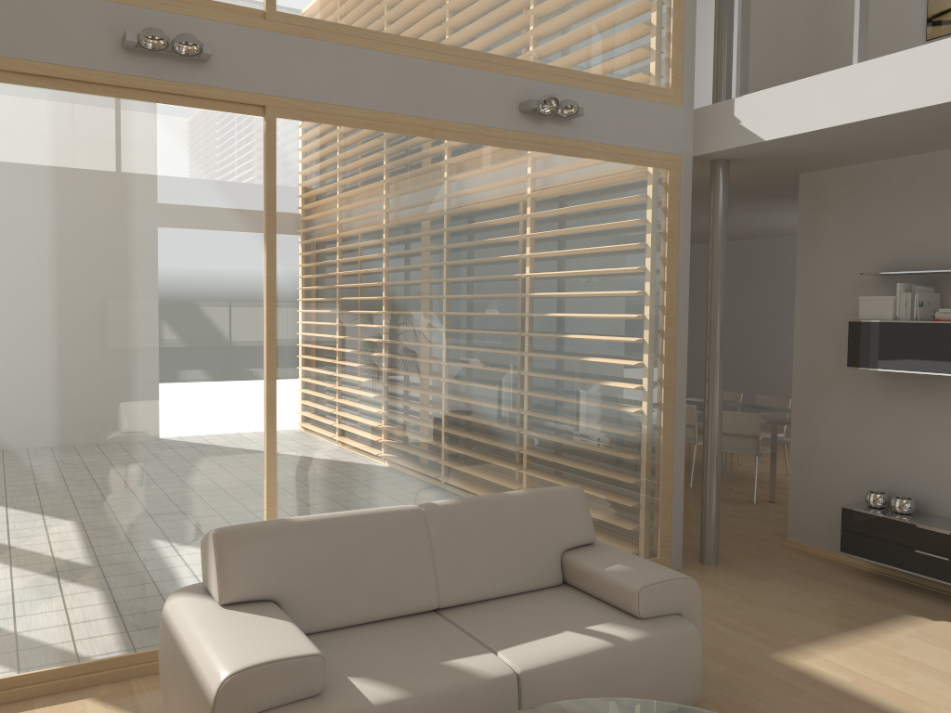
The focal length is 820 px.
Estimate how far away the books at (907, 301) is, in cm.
506.3
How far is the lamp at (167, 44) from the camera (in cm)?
359.5
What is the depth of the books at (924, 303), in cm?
499.3
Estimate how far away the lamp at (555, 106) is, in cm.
463.8
